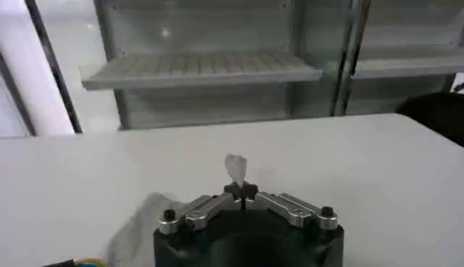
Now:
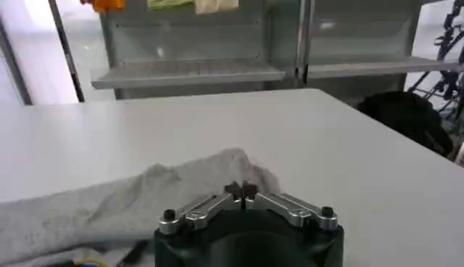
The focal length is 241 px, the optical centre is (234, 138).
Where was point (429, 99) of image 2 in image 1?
out of view
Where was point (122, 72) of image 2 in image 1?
[121, 69]
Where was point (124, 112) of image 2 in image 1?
[113, 166]
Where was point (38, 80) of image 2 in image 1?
[26, 71]
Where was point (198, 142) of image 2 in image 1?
out of view
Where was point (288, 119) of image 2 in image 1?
[405, 199]
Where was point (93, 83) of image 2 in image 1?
[85, 82]
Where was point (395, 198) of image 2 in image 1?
out of view
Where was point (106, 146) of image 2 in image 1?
out of view
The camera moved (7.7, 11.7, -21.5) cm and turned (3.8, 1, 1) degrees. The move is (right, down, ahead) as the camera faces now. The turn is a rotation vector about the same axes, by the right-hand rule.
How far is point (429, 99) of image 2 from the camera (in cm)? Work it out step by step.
Match in image 1: out of view, so can't triangulate
Estimated depth ~ 173.7 cm
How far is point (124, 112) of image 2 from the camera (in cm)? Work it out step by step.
Match in image 1: (113, 166)
Lens distortion: small
Without the rotation = (113, 166) rotated by (-3.8, -1, -1) degrees = (107, 185)
Disparity in y = 185 - 112 = 73 px
Pixels from centre = 185 - 138 = 47 px
Depth = (focal length * move down - pixels from centre * move ahead) / disparity = (241 * 11.7 - 47 * (-21.5)) / 73 = (2819.7 - (-1010.5)) / 73 = 3830.2 / 73 = 52.5 cm
